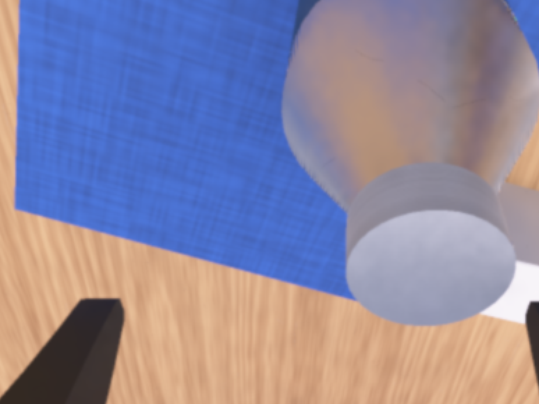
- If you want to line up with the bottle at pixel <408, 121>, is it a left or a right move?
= right
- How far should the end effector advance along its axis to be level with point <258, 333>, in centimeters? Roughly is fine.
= 17
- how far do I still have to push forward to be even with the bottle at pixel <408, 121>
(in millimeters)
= 24
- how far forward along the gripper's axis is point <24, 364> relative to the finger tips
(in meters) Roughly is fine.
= 0.18
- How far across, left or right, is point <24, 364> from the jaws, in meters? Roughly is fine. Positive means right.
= -0.22
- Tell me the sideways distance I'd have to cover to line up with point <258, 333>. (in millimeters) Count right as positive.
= -46
